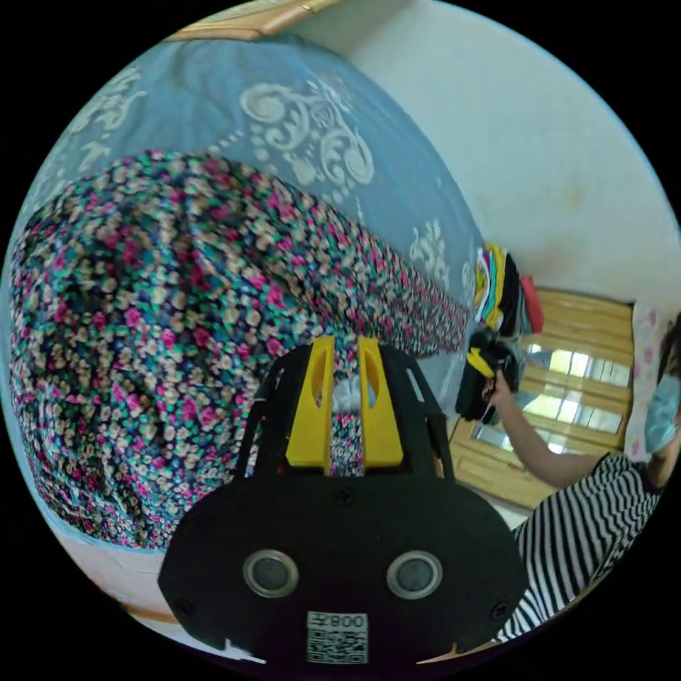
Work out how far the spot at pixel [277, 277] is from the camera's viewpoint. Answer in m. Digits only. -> 0.218
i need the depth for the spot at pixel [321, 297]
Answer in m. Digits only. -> 0.270
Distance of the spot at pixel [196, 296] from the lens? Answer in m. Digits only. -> 0.161
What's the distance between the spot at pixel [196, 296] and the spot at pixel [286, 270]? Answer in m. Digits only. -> 0.110
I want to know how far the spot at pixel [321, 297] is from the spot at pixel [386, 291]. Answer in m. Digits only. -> 0.154
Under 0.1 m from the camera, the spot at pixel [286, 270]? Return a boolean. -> false
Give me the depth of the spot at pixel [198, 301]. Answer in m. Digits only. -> 0.163
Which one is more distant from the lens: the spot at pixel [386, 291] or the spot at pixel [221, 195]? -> spot at pixel [386, 291]
